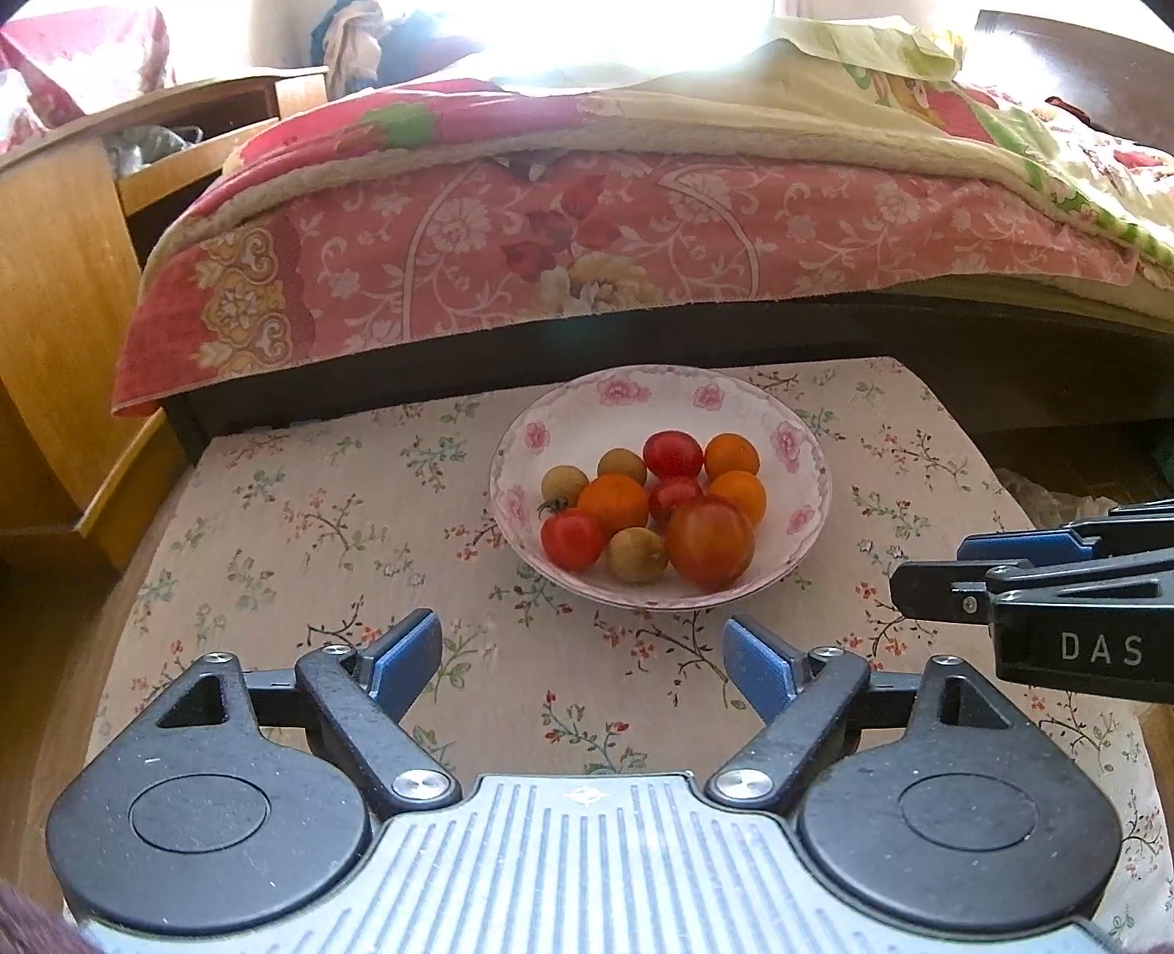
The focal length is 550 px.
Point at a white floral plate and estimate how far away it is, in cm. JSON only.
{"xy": [601, 412], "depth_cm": 34.4}
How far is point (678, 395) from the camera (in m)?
0.35
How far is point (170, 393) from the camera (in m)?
0.32
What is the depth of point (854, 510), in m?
0.29
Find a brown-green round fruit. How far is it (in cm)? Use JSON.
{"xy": [637, 558], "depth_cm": 24.8}
